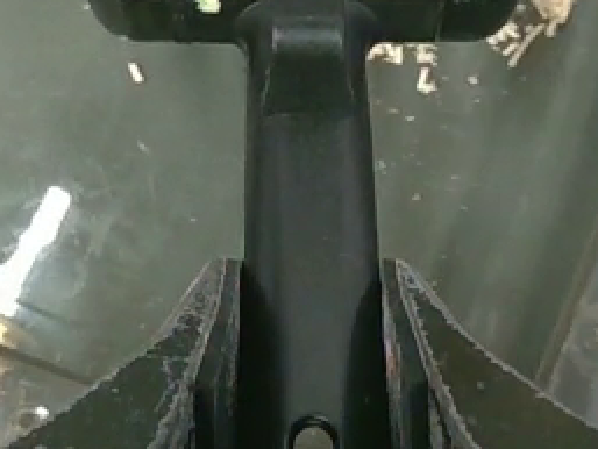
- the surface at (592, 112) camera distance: 25.7 cm
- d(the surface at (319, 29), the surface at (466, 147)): 10.9 cm
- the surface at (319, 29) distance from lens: 15.4 cm
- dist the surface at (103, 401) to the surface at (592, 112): 19.9 cm
